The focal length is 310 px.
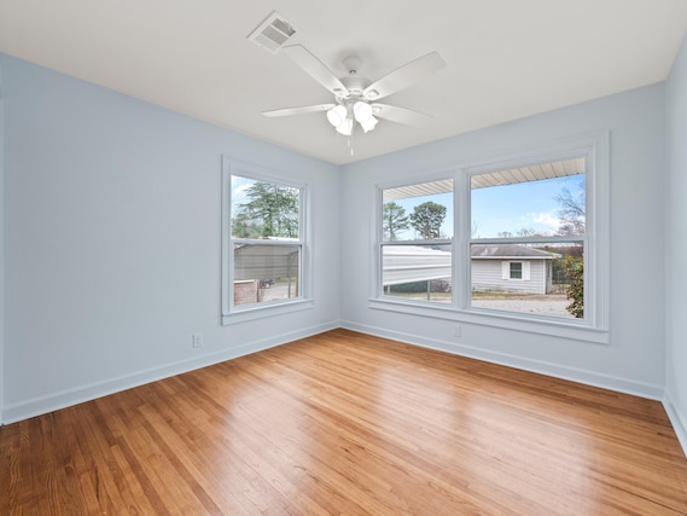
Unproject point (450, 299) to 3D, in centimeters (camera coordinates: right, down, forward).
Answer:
(127, 49, 371)

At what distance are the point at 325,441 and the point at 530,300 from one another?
8.09ft

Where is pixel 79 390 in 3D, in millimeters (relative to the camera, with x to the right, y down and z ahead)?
(-2029, 1019, 2371)

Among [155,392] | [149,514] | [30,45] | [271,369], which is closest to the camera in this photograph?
[149,514]

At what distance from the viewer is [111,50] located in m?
2.06

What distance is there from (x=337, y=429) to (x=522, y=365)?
6.84 ft

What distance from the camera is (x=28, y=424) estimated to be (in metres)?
2.07

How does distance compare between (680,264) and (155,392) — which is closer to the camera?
(680,264)

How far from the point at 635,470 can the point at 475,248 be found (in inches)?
87.7

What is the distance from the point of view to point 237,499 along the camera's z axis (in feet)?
4.93

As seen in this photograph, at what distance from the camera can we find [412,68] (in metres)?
1.74

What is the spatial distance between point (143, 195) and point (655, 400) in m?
4.52

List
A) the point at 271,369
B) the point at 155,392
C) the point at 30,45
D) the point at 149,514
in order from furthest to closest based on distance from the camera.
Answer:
1. the point at 271,369
2. the point at 155,392
3. the point at 30,45
4. the point at 149,514

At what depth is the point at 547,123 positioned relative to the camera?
2.99 m

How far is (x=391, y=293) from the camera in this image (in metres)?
4.33

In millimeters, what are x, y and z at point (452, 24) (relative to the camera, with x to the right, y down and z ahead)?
(640, -1374, 1853)

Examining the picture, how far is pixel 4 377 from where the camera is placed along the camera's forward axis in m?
2.07

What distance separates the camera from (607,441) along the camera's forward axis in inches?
77.6

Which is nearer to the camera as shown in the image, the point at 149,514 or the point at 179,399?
the point at 149,514

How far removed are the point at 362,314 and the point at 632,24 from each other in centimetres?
371

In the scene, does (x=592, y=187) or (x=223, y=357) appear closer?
(x=592, y=187)

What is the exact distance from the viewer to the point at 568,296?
9.77ft

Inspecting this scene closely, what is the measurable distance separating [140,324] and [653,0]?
4066 mm
